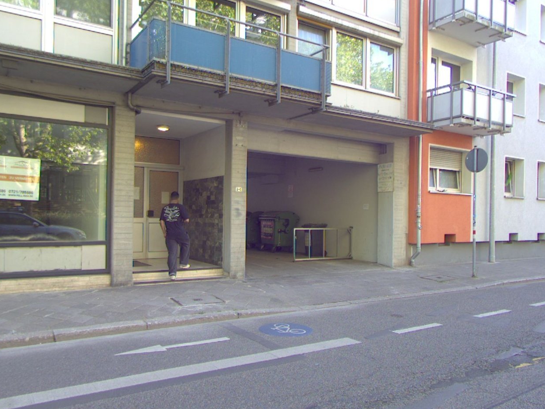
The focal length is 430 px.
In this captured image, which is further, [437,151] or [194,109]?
[437,151]

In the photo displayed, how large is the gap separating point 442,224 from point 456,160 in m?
2.32

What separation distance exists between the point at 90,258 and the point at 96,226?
0.85 meters

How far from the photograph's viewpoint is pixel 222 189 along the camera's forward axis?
9596 mm

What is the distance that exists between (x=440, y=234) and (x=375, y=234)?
2407mm

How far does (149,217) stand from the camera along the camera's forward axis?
10.8m

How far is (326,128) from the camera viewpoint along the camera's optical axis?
36.4ft

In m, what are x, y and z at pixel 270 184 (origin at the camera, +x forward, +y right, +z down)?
(17.36, -0.10, -0.79)

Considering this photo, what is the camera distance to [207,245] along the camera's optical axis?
10.0 meters

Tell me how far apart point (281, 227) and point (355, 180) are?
3147mm

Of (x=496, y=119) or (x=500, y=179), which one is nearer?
(x=496, y=119)

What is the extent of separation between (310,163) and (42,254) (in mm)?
10120

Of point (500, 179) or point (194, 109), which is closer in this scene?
point (194, 109)

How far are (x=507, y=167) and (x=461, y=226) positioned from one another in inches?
157

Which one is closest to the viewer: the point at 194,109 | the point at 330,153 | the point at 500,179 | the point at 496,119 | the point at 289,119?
the point at 194,109

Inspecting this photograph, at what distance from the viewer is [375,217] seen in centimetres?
1291

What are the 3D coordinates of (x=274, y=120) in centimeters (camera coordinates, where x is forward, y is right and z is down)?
(1014, 2, -188)

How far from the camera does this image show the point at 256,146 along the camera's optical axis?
10467 mm

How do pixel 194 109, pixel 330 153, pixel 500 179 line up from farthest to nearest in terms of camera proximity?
pixel 500 179
pixel 330 153
pixel 194 109

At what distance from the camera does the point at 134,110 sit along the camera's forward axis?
8.28 meters

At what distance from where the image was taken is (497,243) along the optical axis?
15.7m

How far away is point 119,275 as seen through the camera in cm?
796

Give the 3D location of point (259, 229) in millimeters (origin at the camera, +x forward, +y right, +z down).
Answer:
(15962, -491, 894)
